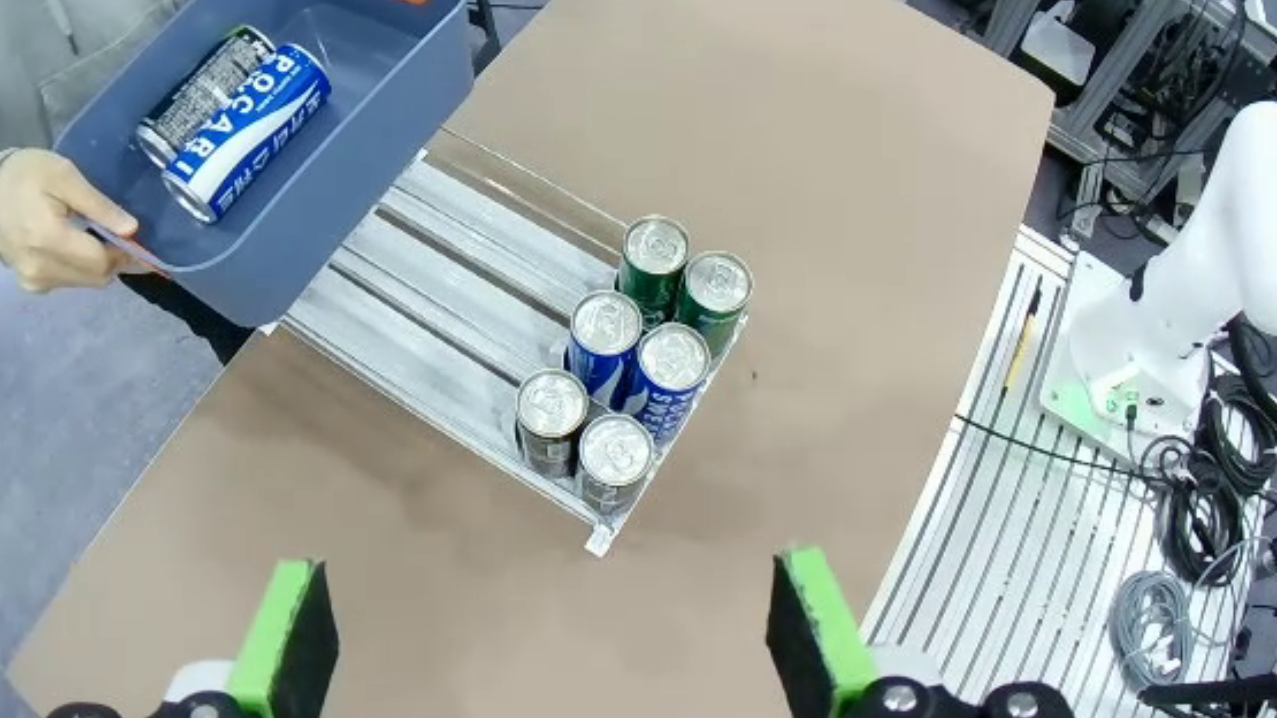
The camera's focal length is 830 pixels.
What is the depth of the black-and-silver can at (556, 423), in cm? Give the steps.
Real span ≈ 4.7 cm
Edges: (515, 415), (580, 429)
Span in pixels = √((580 − 515)² + (429 − 415)²) = 66 px
Depth = focal length × real span / span in pixels = 830 × 4.7 / 66 = 59.1 cm
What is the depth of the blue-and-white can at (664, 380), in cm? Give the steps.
Real span ≈ 4.7 cm
Edges: (635, 366), (695, 396)
Span in pixels = √((695 − 635)² + (396 − 366)²) = 67 px
Depth = focal length × real span / span in pixels = 830 × 4.7 / 67 = 58.2 cm
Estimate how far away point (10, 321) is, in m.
1.71
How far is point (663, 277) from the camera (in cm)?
61.5
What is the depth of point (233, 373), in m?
0.72
